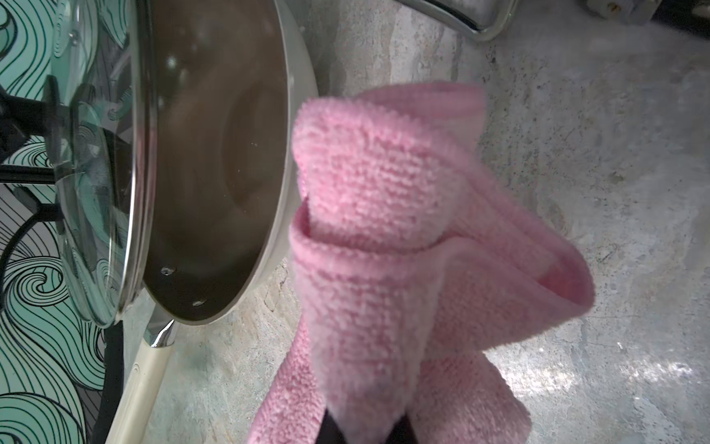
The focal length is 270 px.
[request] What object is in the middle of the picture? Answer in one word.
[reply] Cloth
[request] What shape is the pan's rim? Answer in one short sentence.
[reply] The pan's rim is round.
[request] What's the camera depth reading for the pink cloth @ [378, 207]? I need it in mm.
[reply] 59 mm
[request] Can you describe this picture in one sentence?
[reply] A pink fuzzy cloth is held up in front of the camera over a grey marbled surface, with a pan and a glass lid on the left beside a green swirl pattern.
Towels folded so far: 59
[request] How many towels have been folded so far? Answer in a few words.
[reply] 59 towels
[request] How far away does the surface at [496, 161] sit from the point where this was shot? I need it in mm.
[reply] 176 mm
